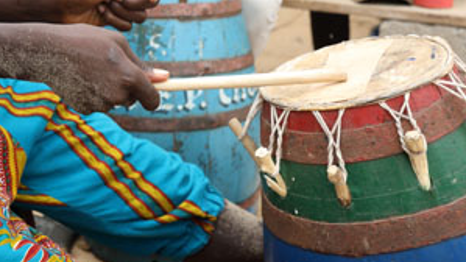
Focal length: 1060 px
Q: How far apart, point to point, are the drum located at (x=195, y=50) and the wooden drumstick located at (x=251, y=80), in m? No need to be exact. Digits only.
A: 0.5
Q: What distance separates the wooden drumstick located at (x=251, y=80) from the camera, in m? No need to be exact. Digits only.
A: 1.4
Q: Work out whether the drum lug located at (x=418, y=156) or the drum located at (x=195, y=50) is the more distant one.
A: drum
